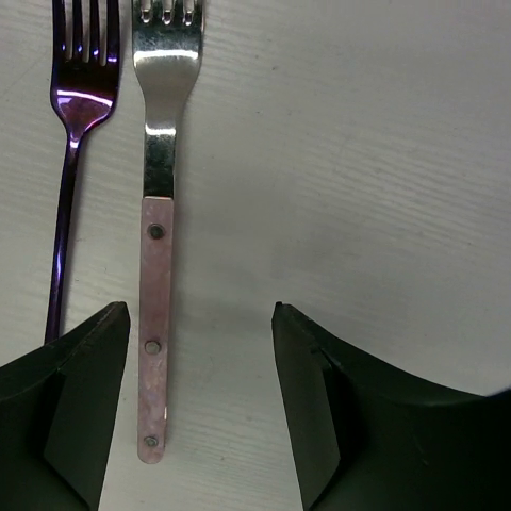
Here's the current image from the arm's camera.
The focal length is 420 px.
**What forward advance puts the fingertips level with the silver-headed fork @ (165,34)?**
6.3 cm.

**Could you tell me how far to the left or right the silver-headed fork @ (165,34) is from the fingers?**
Left: 1.1 cm.

